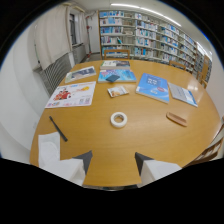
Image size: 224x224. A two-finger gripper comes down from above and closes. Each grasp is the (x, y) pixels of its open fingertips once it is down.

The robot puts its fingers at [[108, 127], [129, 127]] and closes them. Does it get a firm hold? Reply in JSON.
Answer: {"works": false, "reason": "slips"}

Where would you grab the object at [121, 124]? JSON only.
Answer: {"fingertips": [[108, 119], [128, 120]]}

